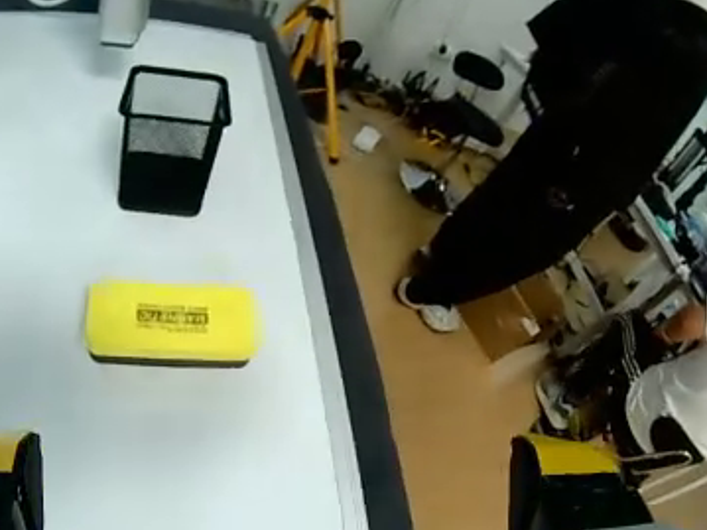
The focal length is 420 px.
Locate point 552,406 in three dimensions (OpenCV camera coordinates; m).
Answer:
(0.819, 0.554, 1.466)

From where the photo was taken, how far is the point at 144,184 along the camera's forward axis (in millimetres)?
286

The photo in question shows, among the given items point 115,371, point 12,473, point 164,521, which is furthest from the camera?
point 115,371

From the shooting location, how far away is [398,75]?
2.753 metres

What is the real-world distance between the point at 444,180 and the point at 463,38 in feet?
4.407

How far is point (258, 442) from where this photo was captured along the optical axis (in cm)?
24.1

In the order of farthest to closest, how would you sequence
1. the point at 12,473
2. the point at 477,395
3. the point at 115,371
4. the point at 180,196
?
the point at 477,395 → the point at 180,196 → the point at 115,371 → the point at 12,473

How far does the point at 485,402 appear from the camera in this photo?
1.415m

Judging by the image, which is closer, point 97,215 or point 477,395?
point 97,215

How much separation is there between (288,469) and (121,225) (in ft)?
0.722

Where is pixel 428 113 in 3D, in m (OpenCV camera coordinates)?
(0.478, -0.906, 2.382)

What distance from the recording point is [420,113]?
95.34 inches

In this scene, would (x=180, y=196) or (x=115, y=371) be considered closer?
(x=115, y=371)

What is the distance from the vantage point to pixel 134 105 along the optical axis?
28.0cm

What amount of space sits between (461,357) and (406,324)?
25.4 centimetres

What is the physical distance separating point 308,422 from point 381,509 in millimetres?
82

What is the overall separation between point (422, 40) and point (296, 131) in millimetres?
2568

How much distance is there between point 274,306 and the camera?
1.007 feet

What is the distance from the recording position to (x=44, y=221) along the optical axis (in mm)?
254

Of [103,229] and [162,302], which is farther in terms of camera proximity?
[103,229]

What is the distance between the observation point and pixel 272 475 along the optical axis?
231 millimetres

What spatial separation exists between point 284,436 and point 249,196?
0.215 meters

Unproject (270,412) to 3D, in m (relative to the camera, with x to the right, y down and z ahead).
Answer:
(-0.052, 0.097, 0.256)
